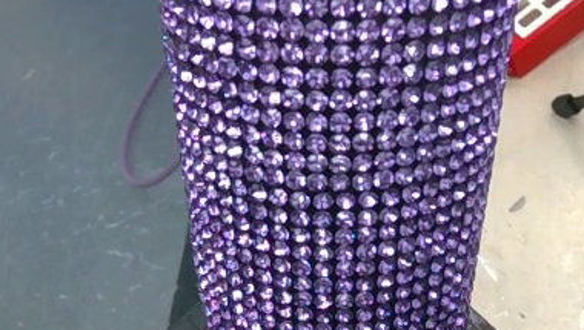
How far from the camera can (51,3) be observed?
30.76 inches

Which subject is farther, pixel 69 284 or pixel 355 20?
pixel 69 284

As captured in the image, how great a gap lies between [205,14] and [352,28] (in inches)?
0.56

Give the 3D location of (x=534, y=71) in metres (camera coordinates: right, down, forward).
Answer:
(0.185, -0.071, 0.503)

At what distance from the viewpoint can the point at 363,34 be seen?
62 mm

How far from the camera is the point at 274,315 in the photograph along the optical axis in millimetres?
76

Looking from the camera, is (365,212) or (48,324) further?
(48,324)

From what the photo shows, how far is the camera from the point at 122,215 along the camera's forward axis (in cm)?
56.7

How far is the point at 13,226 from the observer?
60.8 centimetres

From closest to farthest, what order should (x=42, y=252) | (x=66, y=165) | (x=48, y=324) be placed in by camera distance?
(x=48, y=324), (x=42, y=252), (x=66, y=165)

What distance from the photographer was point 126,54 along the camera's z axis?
684 millimetres

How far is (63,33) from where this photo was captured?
743 millimetres

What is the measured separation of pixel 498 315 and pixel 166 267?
253mm

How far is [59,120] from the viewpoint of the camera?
66.5cm

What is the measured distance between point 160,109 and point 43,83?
16.3 cm

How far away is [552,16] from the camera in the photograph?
0.477 metres

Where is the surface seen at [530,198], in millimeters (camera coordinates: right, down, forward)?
(165, 23, 447)

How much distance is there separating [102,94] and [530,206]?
41.9 cm

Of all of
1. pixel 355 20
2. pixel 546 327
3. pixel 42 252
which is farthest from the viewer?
pixel 42 252

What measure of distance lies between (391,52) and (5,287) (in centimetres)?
57.6

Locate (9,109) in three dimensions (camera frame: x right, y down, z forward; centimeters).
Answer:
(-28.4, -5.4, 70.4)

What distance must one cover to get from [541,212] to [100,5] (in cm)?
52.3

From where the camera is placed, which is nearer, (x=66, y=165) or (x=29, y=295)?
(x=29, y=295)
